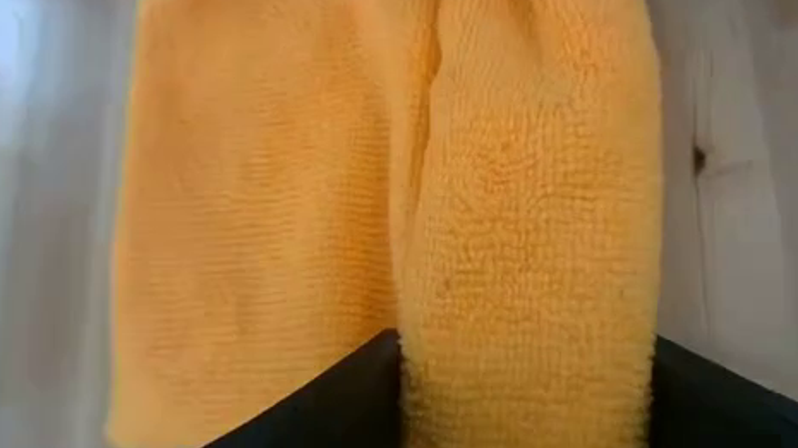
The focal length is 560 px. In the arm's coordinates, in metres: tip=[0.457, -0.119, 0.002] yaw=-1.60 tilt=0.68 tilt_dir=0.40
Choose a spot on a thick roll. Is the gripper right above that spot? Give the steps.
Thick roll: at (536, 266)
Spot straight below the gripper: (507, 352)
Gap right in the picture ≈ 0.010 m
Gap up in the picture ≈ 0.012 m
Picture right, in the arm's axes = (cos(yaw), sin(yaw)) = (cos(-1.60), sin(-1.60)) = (-0.029, -1.000)
Picture up, in the arm's axes = (-sin(yaw), cos(yaw)) = (1.000, -0.029)
Move = gap right * picture right + gap up * picture up = 0.010 * (-0.029, -1.000) + 0.012 * (1.000, -0.029) = (0.012, -0.010) m
Target = tip + move = (0.457, -0.119) + (0.012, -0.010) = (0.469, -0.129) m
Length of the move = sqrt(0.012^2 + (-0.010)^2) = 0.016 m
Lined up (within 0.02 m)? 0.016 < 0.02, so yes
